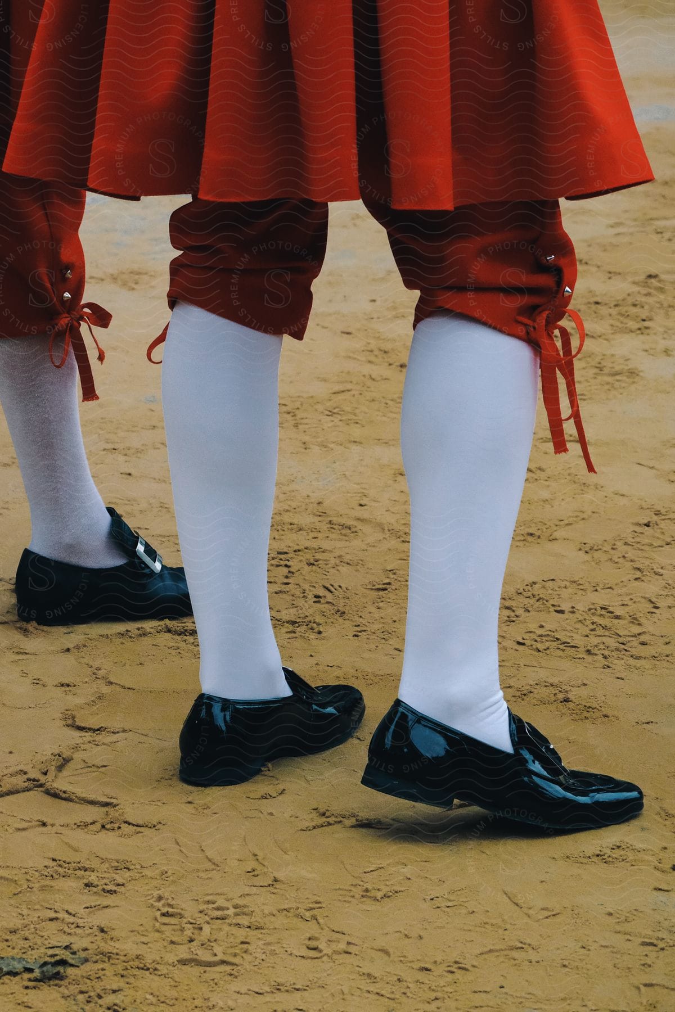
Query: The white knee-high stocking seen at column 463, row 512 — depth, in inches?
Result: 61.9 in, roughly.
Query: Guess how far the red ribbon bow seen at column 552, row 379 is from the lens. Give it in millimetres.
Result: That's 1607 mm.
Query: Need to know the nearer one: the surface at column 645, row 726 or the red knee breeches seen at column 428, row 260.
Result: The red knee breeches seen at column 428, row 260 is closer to the camera.
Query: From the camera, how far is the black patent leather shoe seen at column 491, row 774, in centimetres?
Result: Depth: 163.2 cm.
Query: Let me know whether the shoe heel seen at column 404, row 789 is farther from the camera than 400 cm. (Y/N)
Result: N
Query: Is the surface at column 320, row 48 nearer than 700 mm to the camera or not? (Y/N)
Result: N
